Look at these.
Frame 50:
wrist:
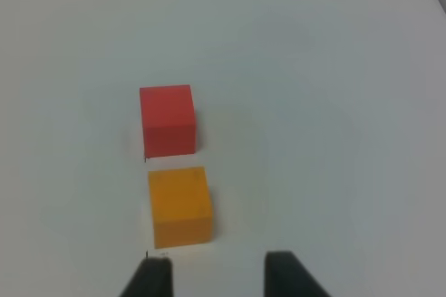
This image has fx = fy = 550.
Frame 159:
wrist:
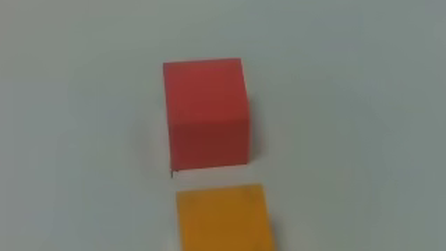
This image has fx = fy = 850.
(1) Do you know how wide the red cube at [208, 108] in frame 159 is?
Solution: 3.9 cm.
